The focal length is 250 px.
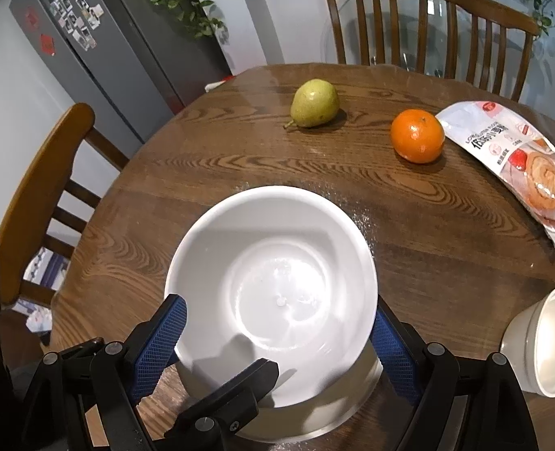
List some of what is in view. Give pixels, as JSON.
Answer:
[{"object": "small white bowl", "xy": [548, 345]}]

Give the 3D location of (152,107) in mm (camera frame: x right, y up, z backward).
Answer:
(-565, 541, -946)

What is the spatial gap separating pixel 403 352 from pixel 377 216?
0.541 feet

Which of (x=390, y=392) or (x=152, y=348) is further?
(x=390, y=392)

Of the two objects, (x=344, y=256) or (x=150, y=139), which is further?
(x=150, y=139)

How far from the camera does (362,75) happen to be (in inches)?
13.27

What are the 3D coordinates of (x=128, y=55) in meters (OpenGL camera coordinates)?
(-0.574, 0.668, -0.680)

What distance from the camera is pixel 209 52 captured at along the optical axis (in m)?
1.00

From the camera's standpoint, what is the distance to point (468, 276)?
0.17 m

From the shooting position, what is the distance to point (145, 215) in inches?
11.72

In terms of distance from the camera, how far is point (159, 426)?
0.16 meters

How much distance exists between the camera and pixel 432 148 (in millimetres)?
204

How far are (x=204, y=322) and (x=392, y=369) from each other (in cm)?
11.2

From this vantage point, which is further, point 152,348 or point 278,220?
point 278,220

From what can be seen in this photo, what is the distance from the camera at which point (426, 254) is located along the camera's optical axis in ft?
0.63

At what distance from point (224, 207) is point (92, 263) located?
0.28 m

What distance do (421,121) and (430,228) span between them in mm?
104

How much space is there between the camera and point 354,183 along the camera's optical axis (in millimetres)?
243
